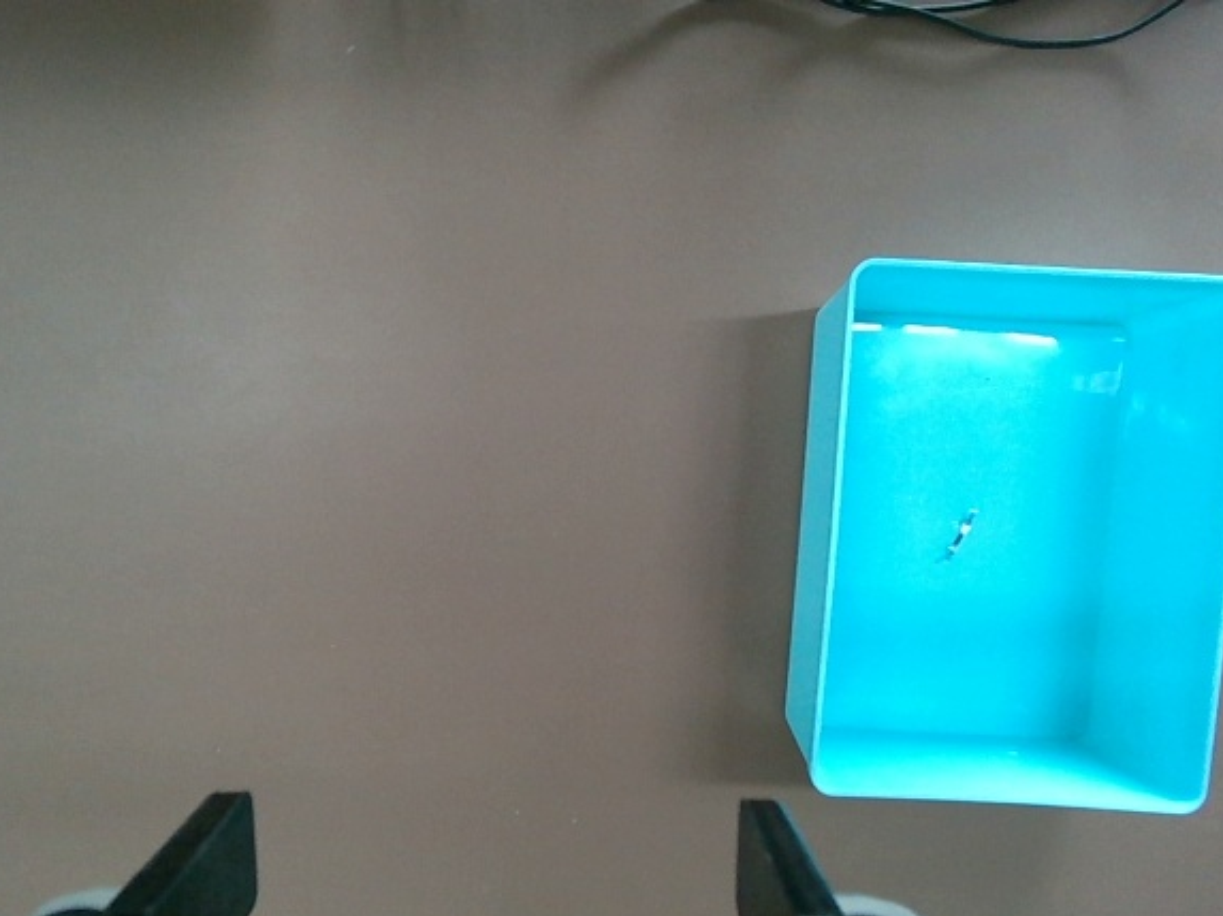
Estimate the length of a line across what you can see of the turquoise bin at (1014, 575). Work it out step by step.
Physical size ≈ 32.0 cm
Opposite edges: (1001, 801), (1029, 268)
Size in pixels = √((1029 − 1001)² + (801 − 268)²) = 534 px
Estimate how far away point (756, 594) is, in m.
0.595
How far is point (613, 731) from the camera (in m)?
0.604
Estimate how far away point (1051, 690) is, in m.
0.591
